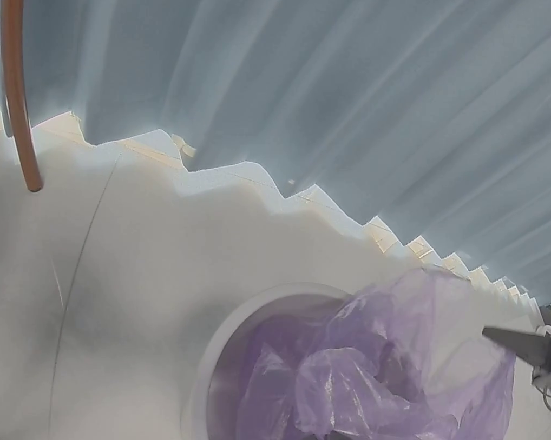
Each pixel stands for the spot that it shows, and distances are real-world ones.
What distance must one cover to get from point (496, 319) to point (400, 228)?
66.4cm

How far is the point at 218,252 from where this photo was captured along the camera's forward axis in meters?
0.519

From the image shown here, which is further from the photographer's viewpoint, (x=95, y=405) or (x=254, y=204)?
(x=254, y=204)

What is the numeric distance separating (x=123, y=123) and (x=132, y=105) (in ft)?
0.131

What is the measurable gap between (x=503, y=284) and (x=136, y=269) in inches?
56.07

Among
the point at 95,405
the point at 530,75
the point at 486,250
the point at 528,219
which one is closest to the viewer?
the point at 95,405

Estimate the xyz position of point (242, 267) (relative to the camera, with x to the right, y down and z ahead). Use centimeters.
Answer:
(-6.3, 8.7, 52.2)

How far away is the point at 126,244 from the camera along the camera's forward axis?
0.446 meters

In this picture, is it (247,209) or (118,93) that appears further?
(247,209)

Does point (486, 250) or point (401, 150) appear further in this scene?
point (486, 250)

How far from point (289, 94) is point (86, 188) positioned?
403 millimetres

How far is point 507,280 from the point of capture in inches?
39.52

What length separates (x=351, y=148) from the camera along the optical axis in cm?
62.6

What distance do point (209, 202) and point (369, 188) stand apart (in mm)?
359

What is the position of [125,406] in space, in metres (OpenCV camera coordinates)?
(-0.204, 0.223, 0.289)

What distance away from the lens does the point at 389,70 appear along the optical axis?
0.412 meters

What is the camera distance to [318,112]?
1.683ft

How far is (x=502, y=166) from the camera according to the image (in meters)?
0.538

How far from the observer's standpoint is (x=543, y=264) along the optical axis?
0.874 m

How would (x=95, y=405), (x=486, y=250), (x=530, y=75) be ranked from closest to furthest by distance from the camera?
1. (x=95, y=405)
2. (x=530, y=75)
3. (x=486, y=250)

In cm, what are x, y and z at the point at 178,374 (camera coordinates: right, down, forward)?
(-14.3, 20.7, 34.7)

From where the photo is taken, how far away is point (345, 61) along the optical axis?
1.508 ft

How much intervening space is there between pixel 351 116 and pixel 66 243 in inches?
19.86
